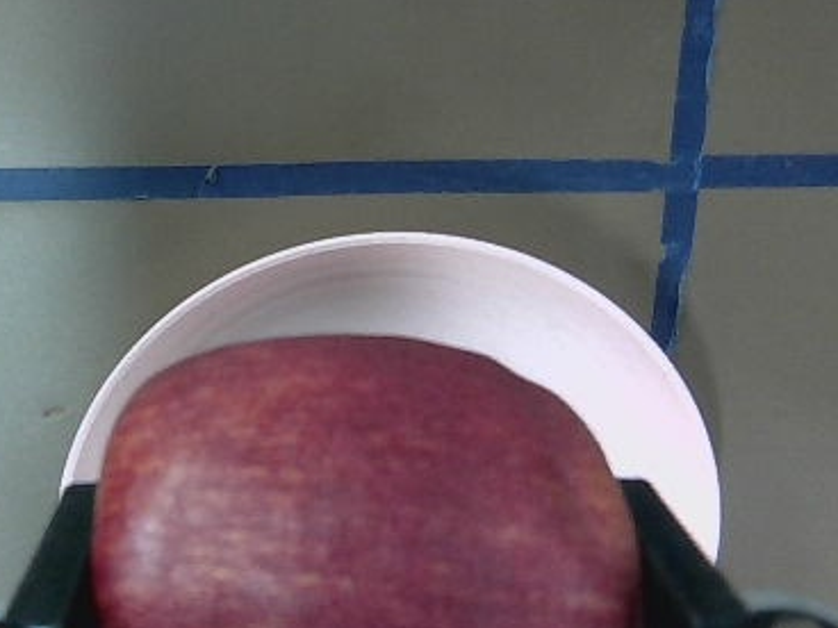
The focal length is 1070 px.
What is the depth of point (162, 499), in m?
0.13
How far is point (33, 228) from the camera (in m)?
0.31
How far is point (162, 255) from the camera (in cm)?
31.7
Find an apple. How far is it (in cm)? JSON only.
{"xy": [367, 560], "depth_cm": 12.1}
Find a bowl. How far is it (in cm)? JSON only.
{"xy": [454, 290], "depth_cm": 30.7}
